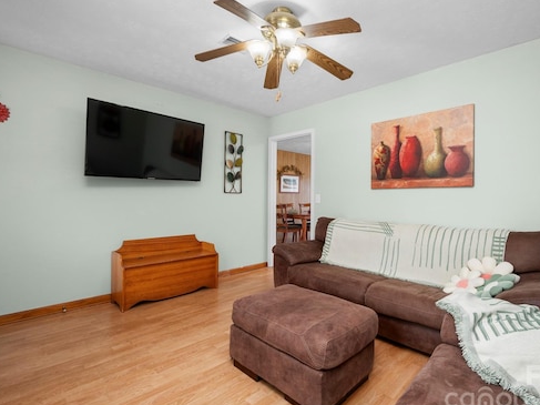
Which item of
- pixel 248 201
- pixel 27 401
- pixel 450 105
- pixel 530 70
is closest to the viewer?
pixel 27 401

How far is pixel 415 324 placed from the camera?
2.03 metres

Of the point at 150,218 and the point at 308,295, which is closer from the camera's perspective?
the point at 308,295

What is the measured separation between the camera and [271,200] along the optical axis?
4.58 m

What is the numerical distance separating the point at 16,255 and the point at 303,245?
2666mm

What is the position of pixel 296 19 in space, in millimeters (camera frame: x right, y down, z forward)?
(176, -1186, 1815)

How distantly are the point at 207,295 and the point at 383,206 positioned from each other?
2208 millimetres

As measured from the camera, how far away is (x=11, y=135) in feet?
8.64

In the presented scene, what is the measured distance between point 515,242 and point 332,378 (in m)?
1.75

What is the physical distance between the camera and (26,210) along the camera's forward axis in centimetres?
272

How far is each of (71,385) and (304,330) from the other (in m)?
1.43

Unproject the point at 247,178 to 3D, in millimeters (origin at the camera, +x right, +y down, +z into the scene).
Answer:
(-322, -374, 4341)

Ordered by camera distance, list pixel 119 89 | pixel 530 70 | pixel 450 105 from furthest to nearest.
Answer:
pixel 119 89 → pixel 450 105 → pixel 530 70

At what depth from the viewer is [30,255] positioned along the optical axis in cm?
275

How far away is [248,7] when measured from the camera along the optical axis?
187 cm

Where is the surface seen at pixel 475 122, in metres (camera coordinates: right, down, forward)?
(1.86, -0.72, 2.47)

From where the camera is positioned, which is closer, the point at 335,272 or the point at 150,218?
the point at 335,272

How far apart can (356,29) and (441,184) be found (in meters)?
1.83

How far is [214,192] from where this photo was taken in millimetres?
4006

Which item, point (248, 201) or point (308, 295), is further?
point (248, 201)

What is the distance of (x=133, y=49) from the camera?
2538 millimetres

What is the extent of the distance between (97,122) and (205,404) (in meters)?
2.62

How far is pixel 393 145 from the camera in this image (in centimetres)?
304
